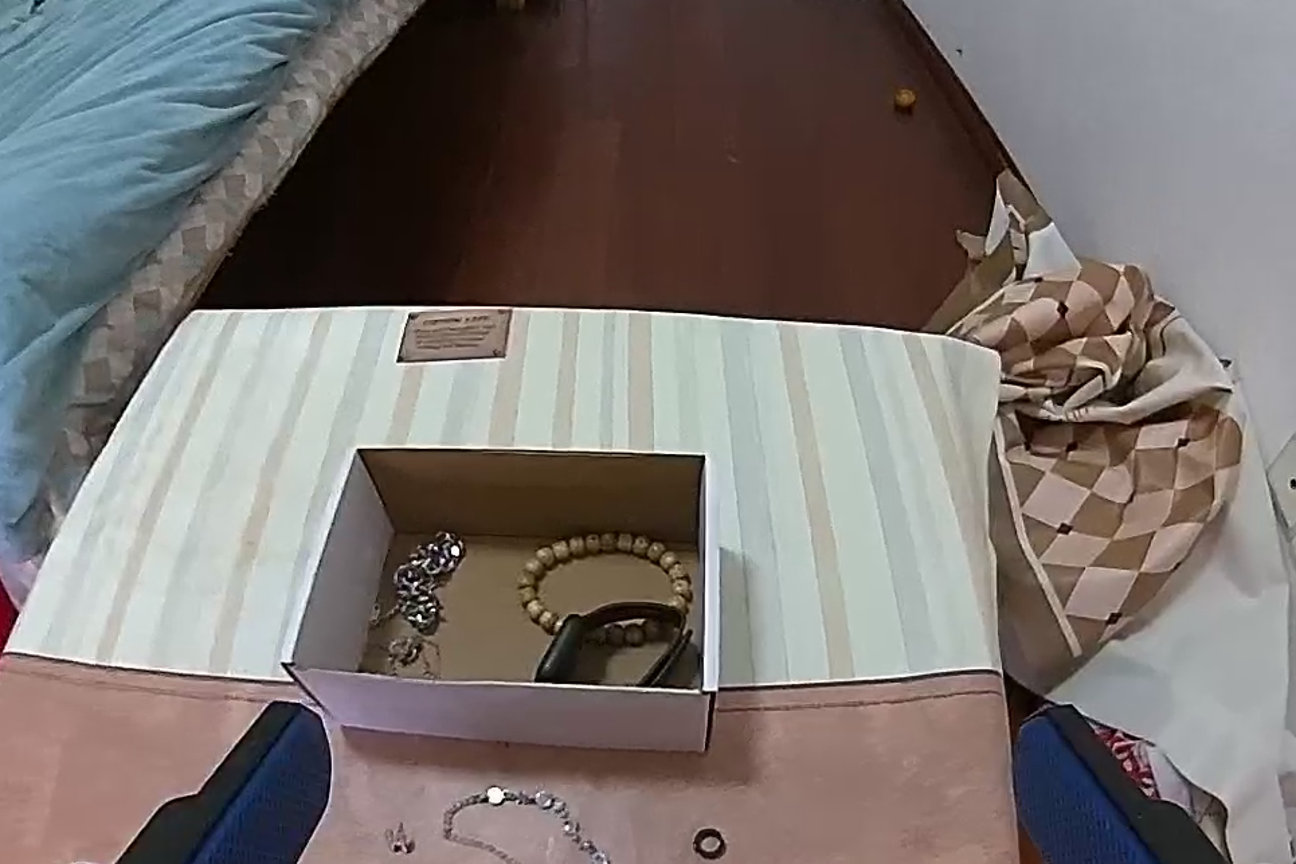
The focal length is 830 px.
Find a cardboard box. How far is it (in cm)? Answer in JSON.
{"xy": [508, 503], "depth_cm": 41.7}
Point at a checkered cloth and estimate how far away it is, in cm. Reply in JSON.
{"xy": [1119, 437], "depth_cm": 77.5}
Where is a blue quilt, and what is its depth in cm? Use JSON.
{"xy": [38, 97], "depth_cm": 61.6}
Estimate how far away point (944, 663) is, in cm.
39.1
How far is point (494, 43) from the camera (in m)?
1.935
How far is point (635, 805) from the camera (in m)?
0.351
